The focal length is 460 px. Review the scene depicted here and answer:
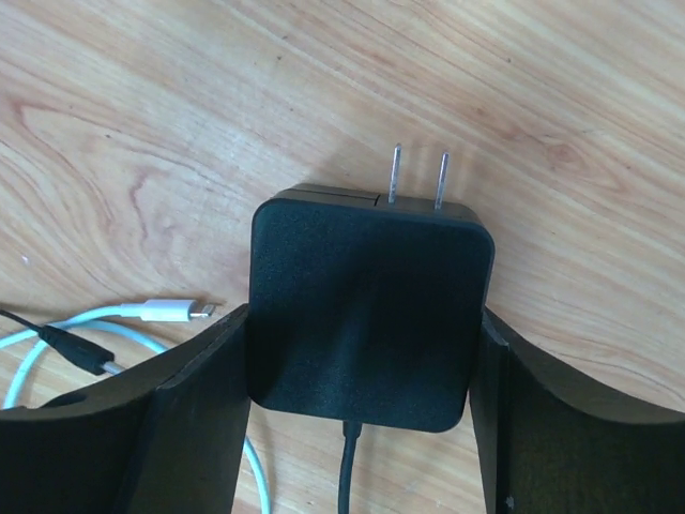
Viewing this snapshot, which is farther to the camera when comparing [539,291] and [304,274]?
[539,291]

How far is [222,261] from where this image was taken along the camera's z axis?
0.157 m

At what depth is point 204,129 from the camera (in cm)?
14.5

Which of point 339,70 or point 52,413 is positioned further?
point 339,70

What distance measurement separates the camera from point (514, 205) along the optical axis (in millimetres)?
144

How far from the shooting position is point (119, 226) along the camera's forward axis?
0.514 ft

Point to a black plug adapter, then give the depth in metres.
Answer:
(371,311), 0.122 metres

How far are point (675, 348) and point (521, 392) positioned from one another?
0.110 m

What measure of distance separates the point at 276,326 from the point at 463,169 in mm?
74

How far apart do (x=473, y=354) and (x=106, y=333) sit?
0.126 metres

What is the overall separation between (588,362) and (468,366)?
0.062 m

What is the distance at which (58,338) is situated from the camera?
0.516 feet

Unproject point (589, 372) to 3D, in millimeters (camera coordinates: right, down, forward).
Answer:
(89, 41, 157)

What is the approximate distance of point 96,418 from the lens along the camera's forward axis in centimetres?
6.4

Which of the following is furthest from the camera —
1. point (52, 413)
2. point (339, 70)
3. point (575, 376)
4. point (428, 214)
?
point (339, 70)

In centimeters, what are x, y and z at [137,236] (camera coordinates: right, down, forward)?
(-6.7, -0.7, 15.7)

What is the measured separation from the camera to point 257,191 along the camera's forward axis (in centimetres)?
14.9

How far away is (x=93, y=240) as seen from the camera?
6.25 inches
